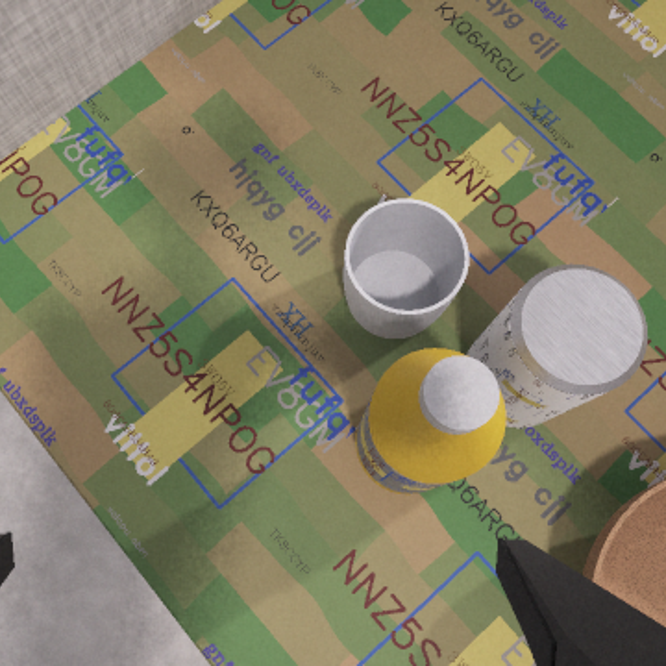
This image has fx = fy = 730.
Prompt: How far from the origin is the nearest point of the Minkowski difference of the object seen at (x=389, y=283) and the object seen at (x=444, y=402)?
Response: 1.3in

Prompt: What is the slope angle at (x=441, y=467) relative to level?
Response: 62°

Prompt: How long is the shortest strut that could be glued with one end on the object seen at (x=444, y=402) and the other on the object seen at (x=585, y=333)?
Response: 0.7in

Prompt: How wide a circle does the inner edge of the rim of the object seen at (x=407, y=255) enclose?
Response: 2.6in

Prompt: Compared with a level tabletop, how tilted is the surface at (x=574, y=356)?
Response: 0°

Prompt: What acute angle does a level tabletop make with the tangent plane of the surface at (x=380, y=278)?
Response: 0°

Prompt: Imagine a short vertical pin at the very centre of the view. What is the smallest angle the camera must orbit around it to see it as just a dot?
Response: 15°

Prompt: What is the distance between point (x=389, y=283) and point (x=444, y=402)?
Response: 8.0in

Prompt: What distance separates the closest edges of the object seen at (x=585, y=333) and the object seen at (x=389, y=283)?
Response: 1.0in

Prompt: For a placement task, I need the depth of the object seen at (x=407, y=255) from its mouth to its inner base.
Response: 2.6in

